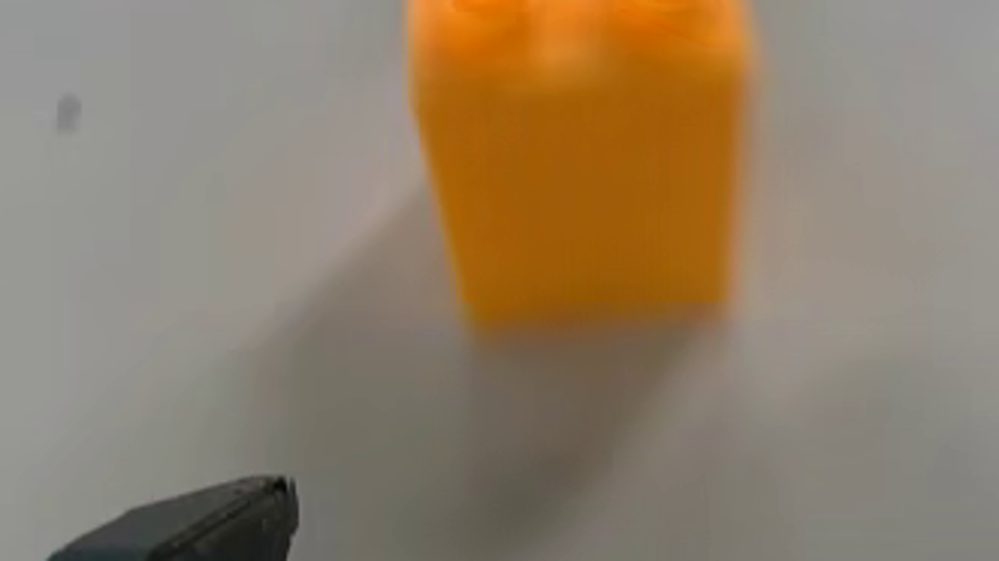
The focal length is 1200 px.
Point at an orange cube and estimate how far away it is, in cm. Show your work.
Location: (574, 1)
Edges: (411, 90), (754, 59)
Size in pixels = sqrt((754 - 411)^2 + (90 - 59)^2) = 344 px
Actual size: about 3.4 cm
Distance from the camera = focal length * actual size / size in pixels = 1200 * 3.4 / 344 = 11.9 cm
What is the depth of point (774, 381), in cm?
13.6
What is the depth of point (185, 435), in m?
0.140
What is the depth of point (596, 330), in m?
0.143
